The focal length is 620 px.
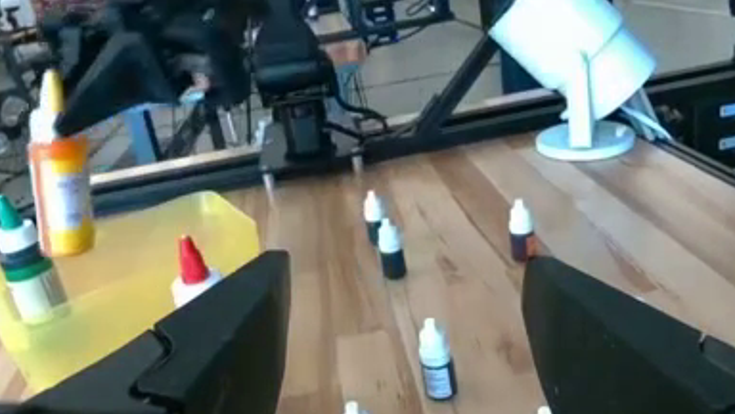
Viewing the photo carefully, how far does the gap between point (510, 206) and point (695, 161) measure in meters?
0.193

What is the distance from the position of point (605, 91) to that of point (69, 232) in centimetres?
52.1

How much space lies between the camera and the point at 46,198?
394mm

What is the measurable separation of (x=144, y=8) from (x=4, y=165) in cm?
419.6

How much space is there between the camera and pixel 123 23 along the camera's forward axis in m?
0.403

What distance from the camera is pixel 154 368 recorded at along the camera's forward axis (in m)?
0.064

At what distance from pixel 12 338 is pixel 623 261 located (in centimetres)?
43.1

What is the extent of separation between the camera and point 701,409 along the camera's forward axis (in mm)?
63

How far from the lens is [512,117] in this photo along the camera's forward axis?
778 mm

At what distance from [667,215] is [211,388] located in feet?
1.731

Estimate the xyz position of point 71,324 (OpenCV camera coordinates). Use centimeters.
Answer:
(-19.9, 7.9, 41.7)

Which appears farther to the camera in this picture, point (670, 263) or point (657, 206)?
point (657, 206)

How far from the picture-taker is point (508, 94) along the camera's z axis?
88.7 centimetres

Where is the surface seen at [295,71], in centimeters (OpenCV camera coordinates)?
(-8.1, -15.3, 69.5)

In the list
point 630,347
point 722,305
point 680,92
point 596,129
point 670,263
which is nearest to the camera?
point 630,347

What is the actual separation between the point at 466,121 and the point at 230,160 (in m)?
0.313

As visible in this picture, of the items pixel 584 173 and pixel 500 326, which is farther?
pixel 584 173

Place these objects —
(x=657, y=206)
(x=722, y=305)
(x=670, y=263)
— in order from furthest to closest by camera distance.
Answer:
(x=657, y=206) > (x=670, y=263) > (x=722, y=305)

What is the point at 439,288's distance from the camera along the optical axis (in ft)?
1.566

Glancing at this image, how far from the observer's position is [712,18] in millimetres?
3197

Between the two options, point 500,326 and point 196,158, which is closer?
point 500,326

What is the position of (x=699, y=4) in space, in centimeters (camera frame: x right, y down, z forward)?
(184.3, -112.3, 338.2)

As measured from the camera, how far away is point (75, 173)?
0.398 meters
